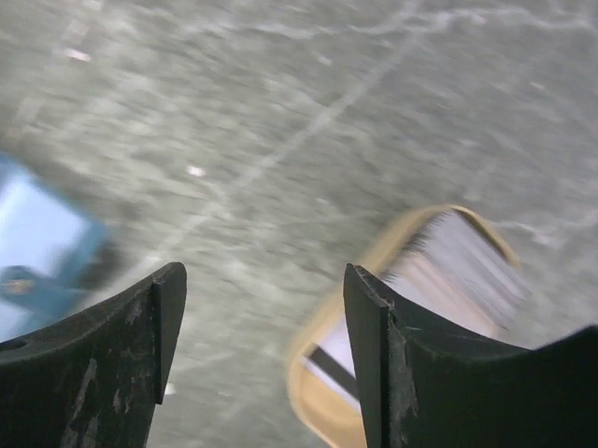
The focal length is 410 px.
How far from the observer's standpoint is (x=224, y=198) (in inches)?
11.69

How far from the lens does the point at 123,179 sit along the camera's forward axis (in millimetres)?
280

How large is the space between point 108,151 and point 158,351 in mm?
203

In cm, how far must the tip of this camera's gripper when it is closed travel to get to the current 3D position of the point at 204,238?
15.6

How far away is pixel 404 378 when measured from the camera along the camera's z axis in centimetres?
8.0

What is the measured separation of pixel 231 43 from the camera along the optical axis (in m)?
0.296

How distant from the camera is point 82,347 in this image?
7.5 cm

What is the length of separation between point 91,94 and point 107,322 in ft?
0.781

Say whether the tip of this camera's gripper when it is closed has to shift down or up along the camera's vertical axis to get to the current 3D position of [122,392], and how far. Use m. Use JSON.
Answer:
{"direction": "down", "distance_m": 0.021}

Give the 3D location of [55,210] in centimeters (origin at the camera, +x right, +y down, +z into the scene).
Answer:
(-15.2, -0.8, 24.5)

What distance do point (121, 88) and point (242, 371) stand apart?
224 millimetres

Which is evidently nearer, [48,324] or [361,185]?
[48,324]

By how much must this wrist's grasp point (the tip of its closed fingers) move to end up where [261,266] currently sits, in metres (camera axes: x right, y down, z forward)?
(-0.016, 0.014, 0.156)

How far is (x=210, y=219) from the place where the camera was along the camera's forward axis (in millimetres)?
295

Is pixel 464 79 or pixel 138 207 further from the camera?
pixel 464 79

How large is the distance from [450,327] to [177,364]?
25.0 cm

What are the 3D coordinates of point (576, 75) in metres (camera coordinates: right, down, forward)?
(0.247, -0.133, 0.369)

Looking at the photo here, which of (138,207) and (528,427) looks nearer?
(528,427)

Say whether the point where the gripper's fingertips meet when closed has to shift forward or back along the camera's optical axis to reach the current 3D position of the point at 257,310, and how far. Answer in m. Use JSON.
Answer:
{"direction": "forward", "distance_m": 0.156}

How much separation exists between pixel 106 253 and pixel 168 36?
16.1 centimetres

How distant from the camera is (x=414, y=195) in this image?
33.4cm

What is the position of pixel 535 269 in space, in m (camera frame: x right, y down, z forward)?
(0.207, 0.040, 0.364)

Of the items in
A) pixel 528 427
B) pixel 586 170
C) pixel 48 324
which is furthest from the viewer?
pixel 586 170

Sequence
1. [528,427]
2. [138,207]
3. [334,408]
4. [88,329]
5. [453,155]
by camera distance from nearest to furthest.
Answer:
[528,427]
[88,329]
[138,207]
[334,408]
[453,155]

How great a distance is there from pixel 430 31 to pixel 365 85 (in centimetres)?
7.4

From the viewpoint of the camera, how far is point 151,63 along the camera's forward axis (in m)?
0.282

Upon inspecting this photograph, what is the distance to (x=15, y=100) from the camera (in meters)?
0.262
